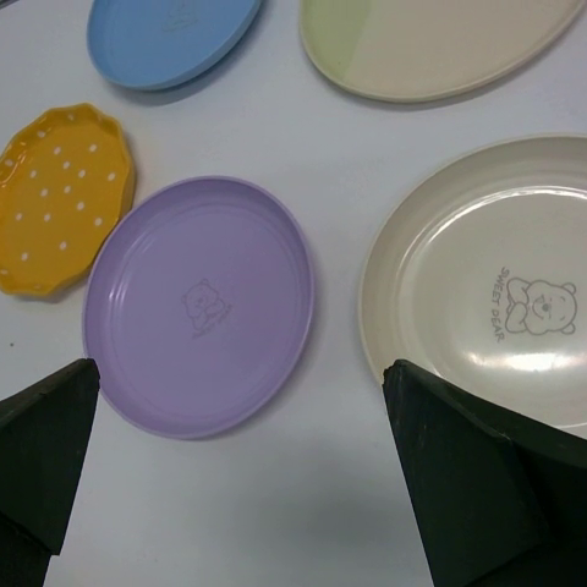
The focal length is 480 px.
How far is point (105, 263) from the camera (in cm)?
40.0
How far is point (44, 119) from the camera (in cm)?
48.5
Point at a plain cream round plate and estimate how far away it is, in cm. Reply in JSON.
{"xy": [384, 49], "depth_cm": 36.0}
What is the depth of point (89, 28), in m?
0.485
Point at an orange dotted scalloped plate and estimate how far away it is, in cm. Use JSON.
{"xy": [59, 188], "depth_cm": 47.1}
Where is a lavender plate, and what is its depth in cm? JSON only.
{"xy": [197, 317], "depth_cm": 37.2}
